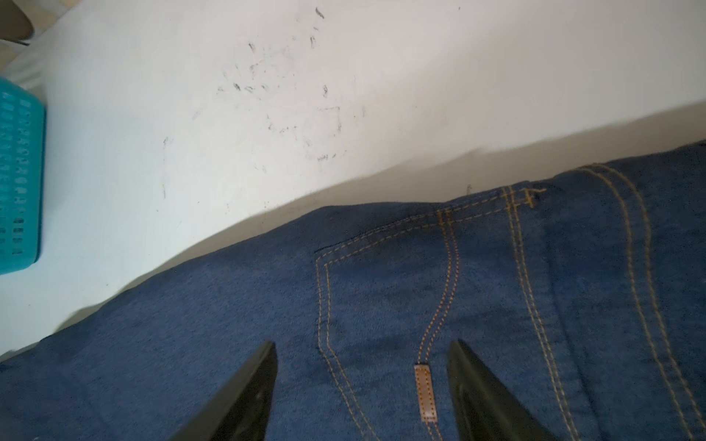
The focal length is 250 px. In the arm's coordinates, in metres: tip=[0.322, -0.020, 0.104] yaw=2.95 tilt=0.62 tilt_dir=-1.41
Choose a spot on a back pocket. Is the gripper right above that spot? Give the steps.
Back pocket: at (381, 286)
Going straight down, the gripper lands at: (383, 309)
Gap right in the picture ≈ -0.001 m
Gap up in the picture ≈ 0.014 m
Picture right, in the arm's axes = (cos(yaw), sin(yaw)) = (cos(2.95), sin(2.95)) = (-0.982, 0.190)
Picture up, in the arm's axes = (-sin(yaw), cos(yaw)) = (-0.190, -0.982)
Move = gap right * picture right + gap up * picture up = -0.001 * (-0.982, 0.190) + 0.014 * (-0.190, -0.982) = (-0.002, -0.014) m
Target = tip + move = (0.322, -0.020) + (-0.002, -0.014) = (0.320, -0.034) m
Length of the move = sqrt((-0.002)^2 + (-0.014)^2) = 0.014 m
Lined up (within 0.02 m)? 0.014 < 0.02, so yes
